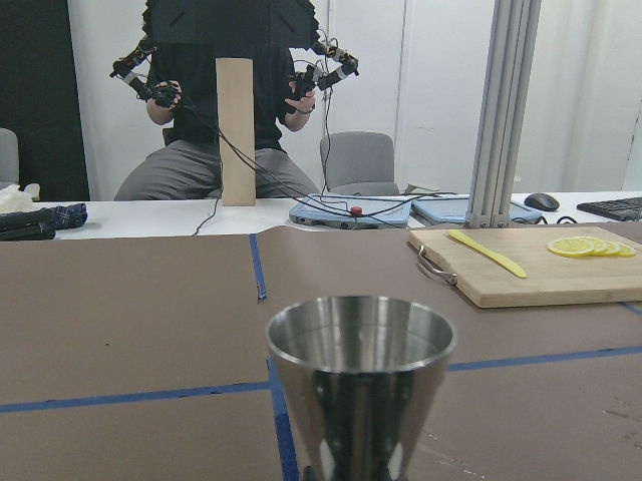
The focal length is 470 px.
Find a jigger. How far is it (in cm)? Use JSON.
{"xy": [364, 411], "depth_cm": 16.6}
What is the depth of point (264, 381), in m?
0.373
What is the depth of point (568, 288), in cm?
52.2
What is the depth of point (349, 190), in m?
2.254
